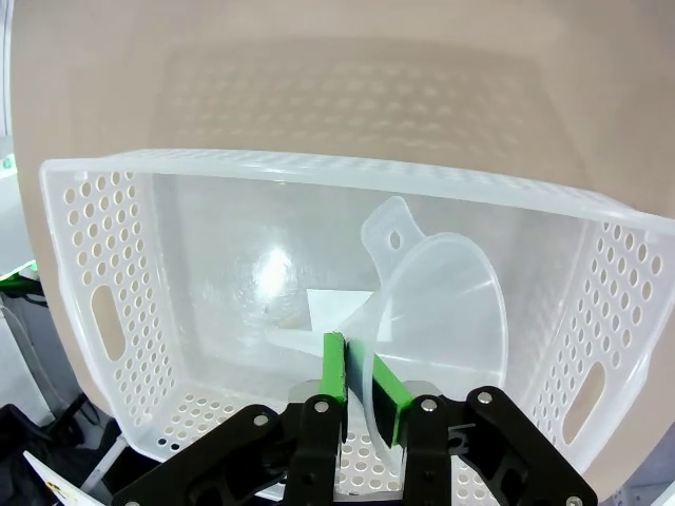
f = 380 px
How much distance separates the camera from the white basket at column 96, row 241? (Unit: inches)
7.3 inches.
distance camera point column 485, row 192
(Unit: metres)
0.111 metres.
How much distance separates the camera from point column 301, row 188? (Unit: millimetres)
204 millimetres.
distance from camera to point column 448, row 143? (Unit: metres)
0.178 metres.
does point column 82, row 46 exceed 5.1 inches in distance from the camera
Yep.
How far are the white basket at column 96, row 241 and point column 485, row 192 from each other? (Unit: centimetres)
19.7 centimetres.
